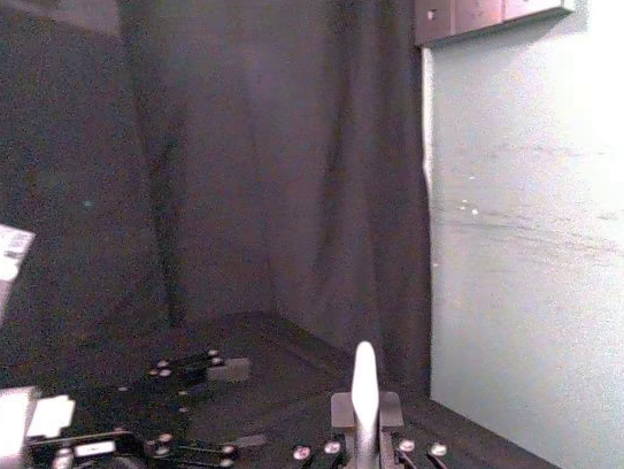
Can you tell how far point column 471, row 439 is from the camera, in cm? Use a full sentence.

The z-distance from the camera to point column 471, row 439 is 44.7 centimetres.

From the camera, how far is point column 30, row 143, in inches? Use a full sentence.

Point column 30, row 143 appears at a camera distance of 25.8 inches.

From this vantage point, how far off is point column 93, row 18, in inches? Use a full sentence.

Point column 93, row 18 is at a depth of 26.0 inches.

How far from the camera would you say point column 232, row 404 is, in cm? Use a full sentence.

From the viewpoint of this photo, point column 232, row 404 is 55.4 centimetres away.

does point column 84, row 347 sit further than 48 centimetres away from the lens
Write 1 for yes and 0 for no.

1

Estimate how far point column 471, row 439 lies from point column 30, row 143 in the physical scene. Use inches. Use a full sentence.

The direct distance between point column 30, row 143 and point column 471, row 439 works out to 27.0 inches.

